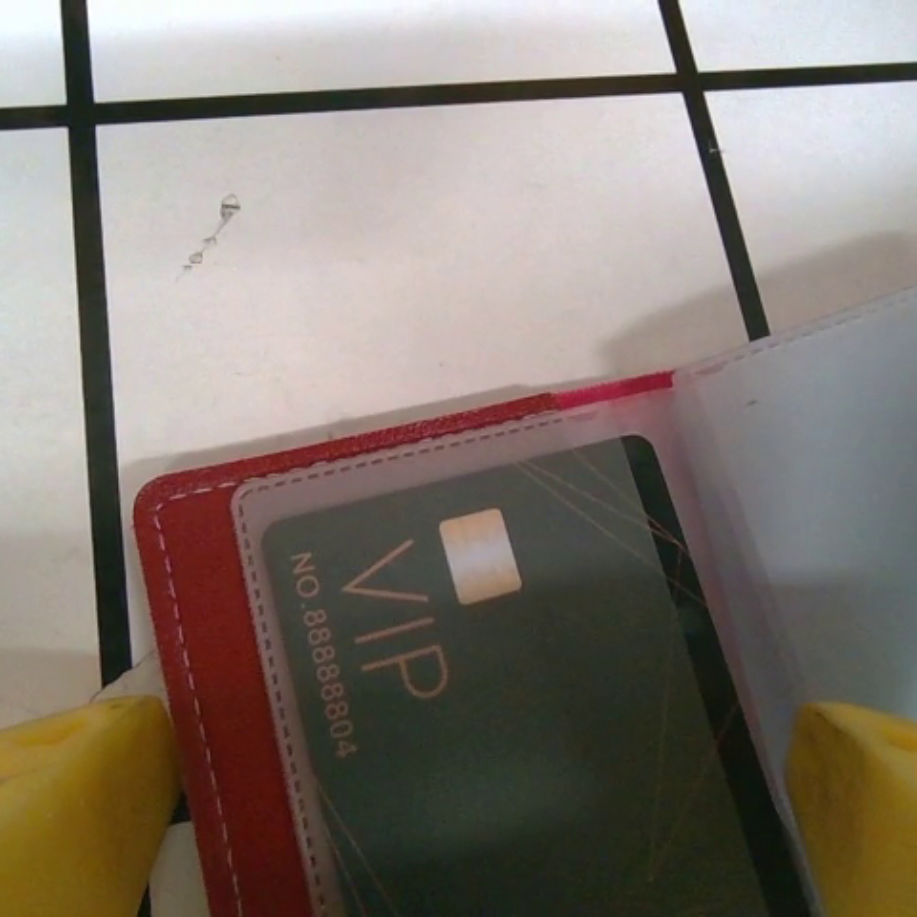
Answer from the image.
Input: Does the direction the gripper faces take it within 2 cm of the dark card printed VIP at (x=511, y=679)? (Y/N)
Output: Y
